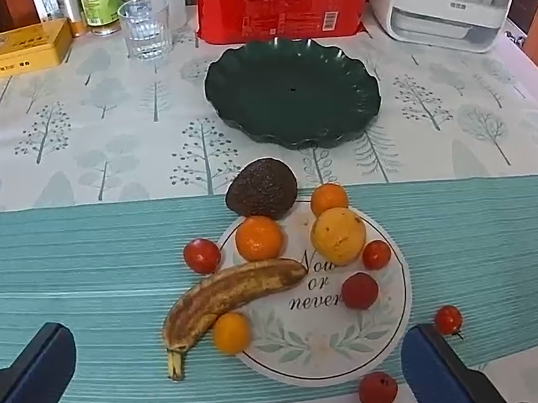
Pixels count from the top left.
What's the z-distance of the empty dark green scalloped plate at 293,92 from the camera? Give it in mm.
540
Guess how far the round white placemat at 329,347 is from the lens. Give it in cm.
34.1
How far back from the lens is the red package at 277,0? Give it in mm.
562
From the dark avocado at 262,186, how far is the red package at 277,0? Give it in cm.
35.6
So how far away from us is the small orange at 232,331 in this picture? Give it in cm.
32.7
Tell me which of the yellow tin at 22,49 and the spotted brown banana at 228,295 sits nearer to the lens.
spotted brown banana
